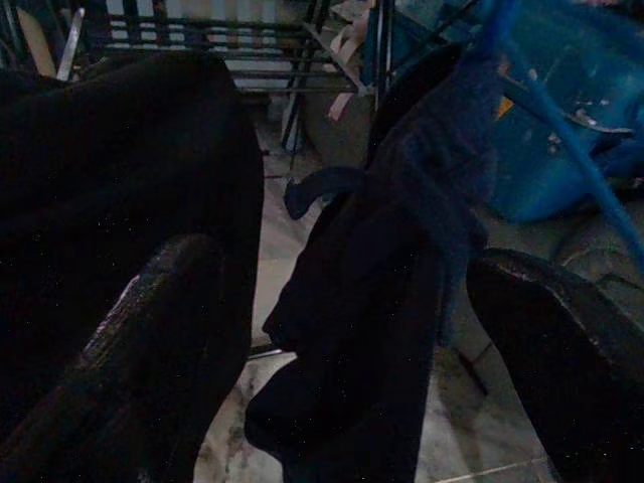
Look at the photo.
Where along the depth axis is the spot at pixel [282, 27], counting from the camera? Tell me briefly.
Approximately 102.4 centimeters.

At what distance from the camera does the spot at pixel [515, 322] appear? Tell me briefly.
Looks like 8.3 centimeters.

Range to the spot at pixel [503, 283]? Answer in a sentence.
Its depth is about 8.6 centimeters.

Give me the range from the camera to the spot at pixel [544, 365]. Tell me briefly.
Depth: 7.4 centimeters.

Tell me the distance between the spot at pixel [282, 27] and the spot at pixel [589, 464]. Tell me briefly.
Estimated: 112.4 centimeters.

